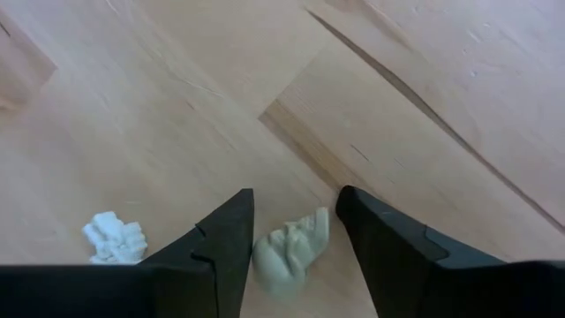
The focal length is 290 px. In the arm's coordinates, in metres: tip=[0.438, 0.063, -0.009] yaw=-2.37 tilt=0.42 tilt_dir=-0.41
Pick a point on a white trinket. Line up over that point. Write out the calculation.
White trinket: pixel (115, 238)
Where the gripper would land: (307, 205)
Offset right in the picture ≈ -0.071 m
Offset up in the picture ≈ -0.013 m
Picture right, in the arm's axes = (cos(yaw), sin(yaw)) = (cos(-2.37), sin(-2.37)) = (-0.717, -0.697)
Picture up, in the arm's axes = (-sin(yaw), cos(yaw)) = (0.697, -0.717)
Move = offset right · picture right + offset up · picture up = -0.071 · (-0.717, -0.697) + (-0.013) · (0.697, -0.717) = (0.042, 0.059) m
Target = tip + move = (0.438, 0.063) + (0.042, 0.059) = (0.480, 0.122) m
Length of the move = √(0.042² + 0.059²) = 0.072 m
Lined up already (within 0.02 m)? 0.072 ≥ 0.02, so no
